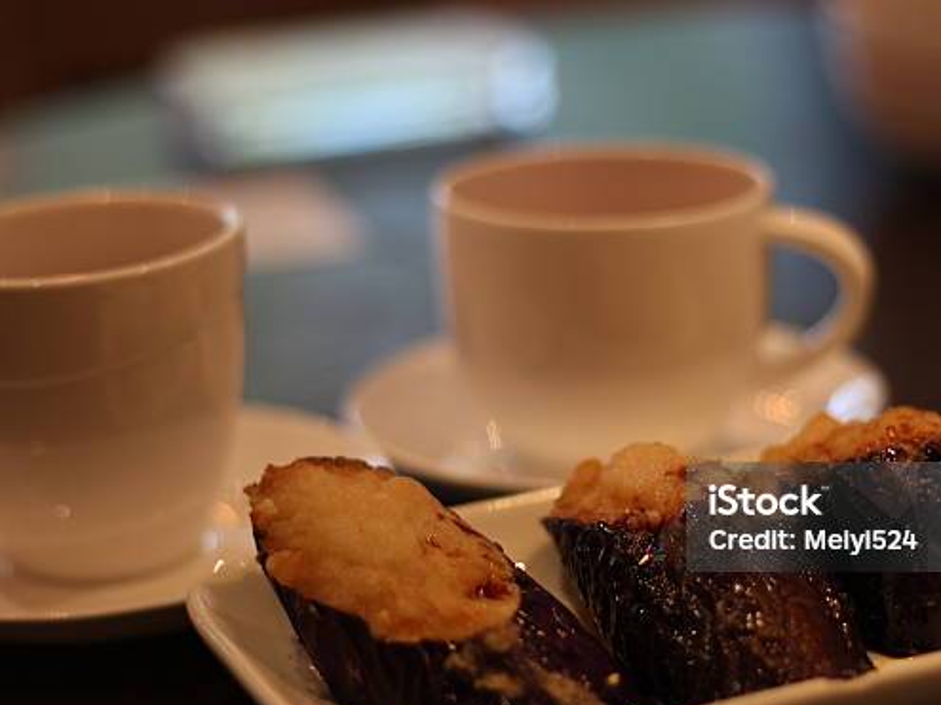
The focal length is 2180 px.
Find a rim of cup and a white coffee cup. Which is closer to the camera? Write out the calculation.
Rim of cup: at (601, 152), depth ~ 57.6 cm
White coffee cup: at (624, 291), depth ~ 51.2 cm
Comparison: 51.2 < 57.6
Answer: white coffee cup
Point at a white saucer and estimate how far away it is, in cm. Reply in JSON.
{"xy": [483, 458], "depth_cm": 54.8}
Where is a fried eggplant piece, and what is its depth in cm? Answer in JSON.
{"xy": [426, 614], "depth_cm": 39.6}
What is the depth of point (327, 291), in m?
0.673
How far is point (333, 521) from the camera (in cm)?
41.1
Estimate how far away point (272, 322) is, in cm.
64.7
